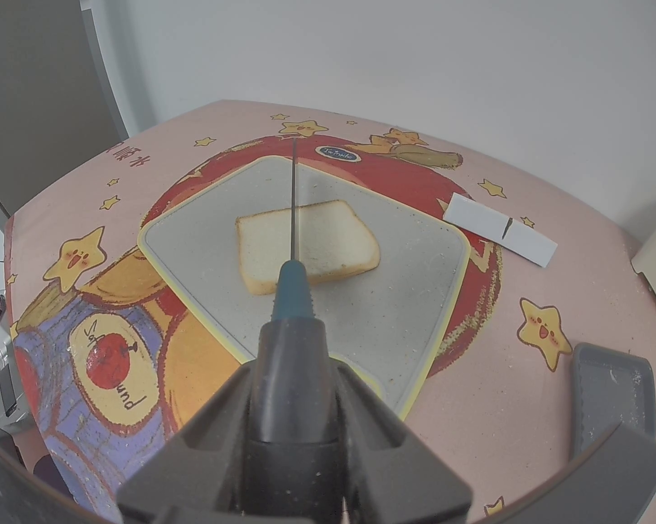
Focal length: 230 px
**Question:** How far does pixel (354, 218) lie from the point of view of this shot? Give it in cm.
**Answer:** 19.4 cm

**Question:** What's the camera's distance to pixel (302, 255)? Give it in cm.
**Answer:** 16.7 cm

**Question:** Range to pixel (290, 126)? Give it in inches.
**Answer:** 14.4 in

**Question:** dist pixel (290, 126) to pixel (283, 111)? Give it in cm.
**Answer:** 10.2 cm

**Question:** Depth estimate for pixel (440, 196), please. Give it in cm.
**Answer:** 25.4 cm

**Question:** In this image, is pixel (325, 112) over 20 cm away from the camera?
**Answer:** yes

